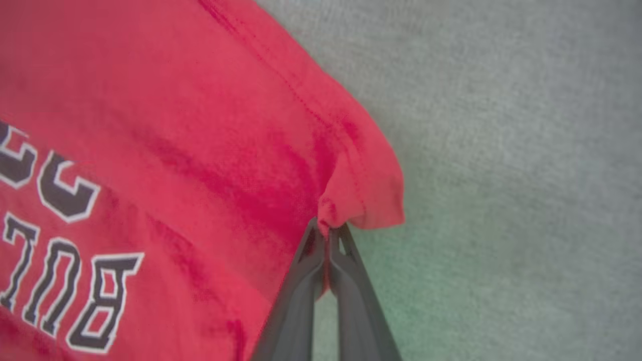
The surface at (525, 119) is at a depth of 12.6 centimeters.
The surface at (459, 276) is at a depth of 12.6 centimeters.
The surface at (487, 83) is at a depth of 12.7 centimeters.
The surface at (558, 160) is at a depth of 12.4 centimeters.
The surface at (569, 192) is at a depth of 12.3 centimeters.
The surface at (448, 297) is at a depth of 12.6 centimeters.
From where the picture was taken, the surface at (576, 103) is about 12.5 centimeters away.
